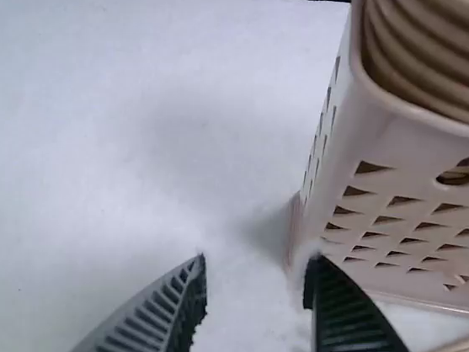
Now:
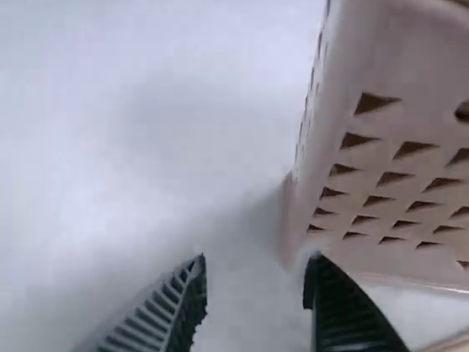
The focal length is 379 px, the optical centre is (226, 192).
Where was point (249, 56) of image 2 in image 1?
[262, 77]
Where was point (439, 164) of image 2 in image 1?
[425, 213]
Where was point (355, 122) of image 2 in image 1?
[355, 179]
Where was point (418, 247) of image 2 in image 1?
[409, 271]
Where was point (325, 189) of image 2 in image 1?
[328, 223]
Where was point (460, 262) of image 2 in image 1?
[446, 285]
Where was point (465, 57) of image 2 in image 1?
[442, 145]
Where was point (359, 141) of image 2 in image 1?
[359, 193]
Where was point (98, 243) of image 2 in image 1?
[122, 253]
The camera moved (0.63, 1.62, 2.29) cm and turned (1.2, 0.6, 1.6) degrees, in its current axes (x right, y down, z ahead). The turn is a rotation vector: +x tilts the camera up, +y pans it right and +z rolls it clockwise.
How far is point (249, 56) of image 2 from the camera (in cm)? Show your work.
In image 1: (262, 77)
Lens distortion: small
Corrected for the turn = (262, 77) rotated by (-1.2, -0.6, -1.6) degrees = (255, 85)
Disparity in y = 85 − 56 = 29 px
Pixels from centre = 85 − 192 = -107 px
Depth = (focal length × move down − pixels from centre × move ahead) ÷ disparity = (379 × 1.62 − (-107) × 2.29) ÷ 29 = (613.98 − (-245.03)) ÷ 29 = 859.01 ÷ 29 = 29.6 cm
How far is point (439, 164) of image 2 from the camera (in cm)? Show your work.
In image 1: (425, 213)
Lens distortion: small
Corrected for the turn = (425, 213) rotated by (-1.2, -0.6, -1.6) degrees = (421, 215)
Disparity in y = 215 − 164 = 51 px
Pixels from centre = 215 − 192 = 23 px
Depth = (focal length × move down − pixels from centre × move ahead) ÷ disparity = (379 × 1.62 − 23 × 2.29) ÷ 51 = (613.98 − 52.67) ÷ 51 = 561.31 ÷ 51 = 11.0 cm
